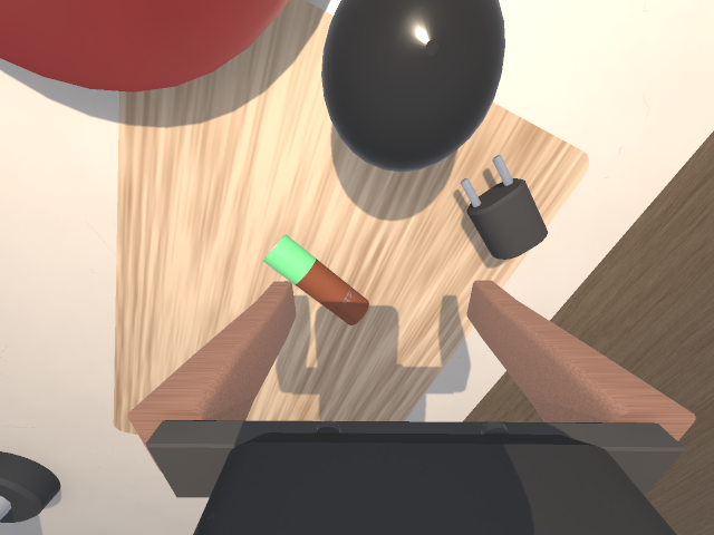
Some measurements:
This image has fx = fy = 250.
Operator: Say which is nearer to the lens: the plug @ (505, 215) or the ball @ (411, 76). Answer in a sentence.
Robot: I'd say the ball.
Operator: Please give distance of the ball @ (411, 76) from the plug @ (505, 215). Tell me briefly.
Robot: Just about 9.1 centimeters.
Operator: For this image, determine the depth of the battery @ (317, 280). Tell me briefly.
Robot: Depth: 14.8 centimeters.
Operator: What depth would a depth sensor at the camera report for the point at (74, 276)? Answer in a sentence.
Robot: I'd say 16.7 centimeters.
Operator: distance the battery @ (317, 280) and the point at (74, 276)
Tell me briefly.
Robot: Estimated: 16.8 centimeters.
